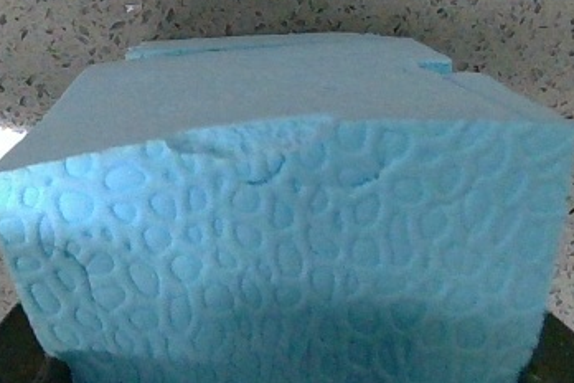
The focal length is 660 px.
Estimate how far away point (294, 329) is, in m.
0.07
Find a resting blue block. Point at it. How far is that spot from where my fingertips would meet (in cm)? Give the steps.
Where the fingertips would meet: pixel (267, 236), depth ≈ 10.2 cm
Resting blue block: pixel (279, 243), depth ≈ 6.6 cm
Ahead = object depth − fingertip depth = 6.6 − 10.2 = -3.6 cm
Right of the fingertips ≈ -0.2 cm
Down from the fingertips ≈ -0.6 cm
Total distance = √(ahead² + right² + down²) = √((-3.6)² + (-0.2)² + (-0.6)²) = 3.7 cm
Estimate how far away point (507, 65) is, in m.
0.19
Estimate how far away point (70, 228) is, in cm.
6.7
